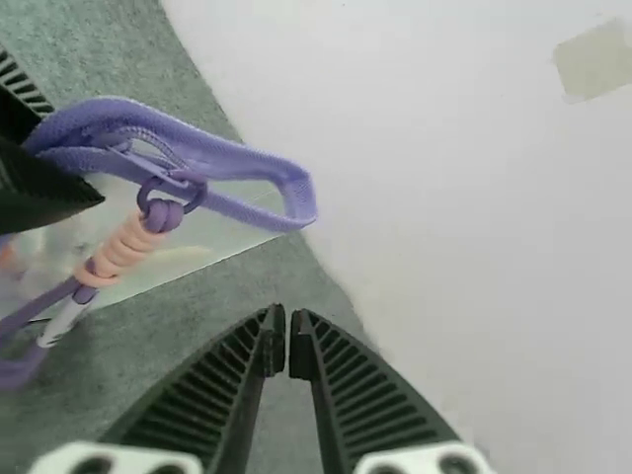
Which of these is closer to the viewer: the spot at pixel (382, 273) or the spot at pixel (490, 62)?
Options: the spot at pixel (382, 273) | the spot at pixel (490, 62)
the spot at pixel (490, 62)
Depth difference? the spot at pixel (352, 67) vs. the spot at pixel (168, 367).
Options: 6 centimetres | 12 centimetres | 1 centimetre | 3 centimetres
12 centimetres
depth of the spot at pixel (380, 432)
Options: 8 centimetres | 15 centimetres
8 centimetres
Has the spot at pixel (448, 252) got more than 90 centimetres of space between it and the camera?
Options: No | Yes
No
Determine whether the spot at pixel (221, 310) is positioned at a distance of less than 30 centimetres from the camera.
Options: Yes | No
No
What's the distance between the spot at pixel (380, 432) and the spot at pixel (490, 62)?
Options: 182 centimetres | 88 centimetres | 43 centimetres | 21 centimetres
43 centimetres
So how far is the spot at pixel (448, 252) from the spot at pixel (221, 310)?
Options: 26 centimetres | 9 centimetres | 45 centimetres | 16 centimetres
26 centimetres
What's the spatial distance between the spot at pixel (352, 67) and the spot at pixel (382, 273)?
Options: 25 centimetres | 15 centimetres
25 centimetres
